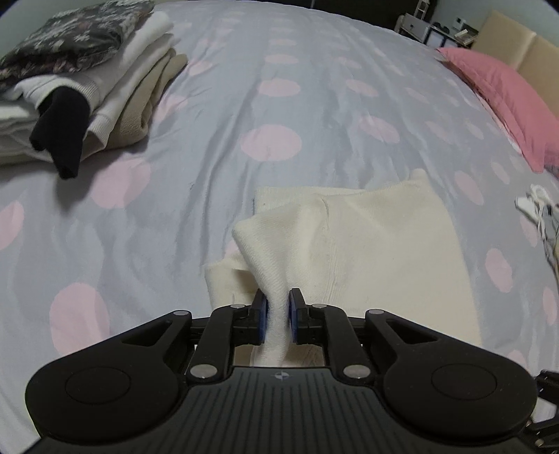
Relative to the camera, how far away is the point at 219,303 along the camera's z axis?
187 millimetres

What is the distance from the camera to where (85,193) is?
21.9 centimetres

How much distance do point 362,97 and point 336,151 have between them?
202mm

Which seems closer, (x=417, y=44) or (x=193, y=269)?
(x=193, y=269)

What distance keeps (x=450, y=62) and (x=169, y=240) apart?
1.38 metres

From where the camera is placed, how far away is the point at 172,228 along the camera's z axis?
22.0cm

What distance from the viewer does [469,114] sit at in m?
0.56

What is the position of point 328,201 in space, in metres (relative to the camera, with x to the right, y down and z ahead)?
(0.039, -0.024, 0.212)

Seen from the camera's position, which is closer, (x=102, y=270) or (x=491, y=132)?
(x=102, y=270)

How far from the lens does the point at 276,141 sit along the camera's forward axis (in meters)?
0.30

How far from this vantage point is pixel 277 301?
138 millimetres

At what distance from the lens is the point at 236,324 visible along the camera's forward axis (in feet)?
0.32

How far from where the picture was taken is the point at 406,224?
0.21 meters

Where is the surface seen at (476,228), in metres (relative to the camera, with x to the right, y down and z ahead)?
(0.277, -0.002, 0.293)

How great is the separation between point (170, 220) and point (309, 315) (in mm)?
172

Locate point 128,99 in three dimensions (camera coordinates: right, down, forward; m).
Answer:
(-0.182, -0.156, 0.239)

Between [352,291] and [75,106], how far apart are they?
11.37 inches

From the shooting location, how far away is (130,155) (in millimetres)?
255

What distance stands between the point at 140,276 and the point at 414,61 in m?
1.06

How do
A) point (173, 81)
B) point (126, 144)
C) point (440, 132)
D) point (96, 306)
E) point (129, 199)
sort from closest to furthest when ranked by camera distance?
point (96, 306) < point (129, 199) < point (126, 144) < point (173, 81) < point (440, 132)

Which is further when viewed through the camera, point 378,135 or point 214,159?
point 378,135

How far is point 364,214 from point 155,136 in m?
0.26

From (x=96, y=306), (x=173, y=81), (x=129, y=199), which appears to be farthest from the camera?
(x=173, y=81)
